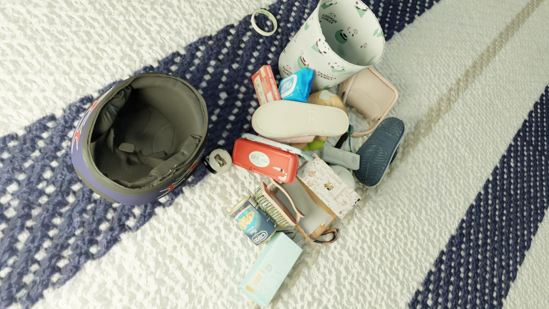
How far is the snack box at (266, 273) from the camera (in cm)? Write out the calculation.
Edges: (291, 239), (250, 299)
Physical span parallel to the image plane ≈ 18.1 cm
Apparent span = √((291 − 250)² + (299 − 239)²) = 73 px
Focal length ≈ 390 px
Depth = focal length × physical span ÷ apparent span = 390 × 18.1 ÷ 73 = 96.7 cm
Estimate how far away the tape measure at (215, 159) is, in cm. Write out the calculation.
Edges: (208, 170), (229, 153)
Physical span parallel to the image plane ≈ 6.9 cm
Apparent span = √((229 − 208)² + (170 − 153)²) = 27 px
Depth = focal length × physical span ÷ apparent span = 390 × 6.9 ÷ 27 = 99.7 cm
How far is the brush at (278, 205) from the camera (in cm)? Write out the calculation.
Edges: (260, 185), (298, 223)
Physical span parallel to the image plane ≈ 13.7 cm
Apparent span = √((298 − 260)² + (223 − 185)²) = 54 px
Depth = focal length × physical span ÷ apparent span = 390 × 13.7 ÷ 54 = 98.9 cm
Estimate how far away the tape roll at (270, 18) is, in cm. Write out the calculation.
Edges: (263, 9), (263, 35)
Physical span parallel to the image plane ≈ 8.4 cm
Apparent span = 35 − 9 = 26 px
Depth = focal length × physical span ÷ apparent span = 390 × 8.4 ÷ 26 = 126.0 cm
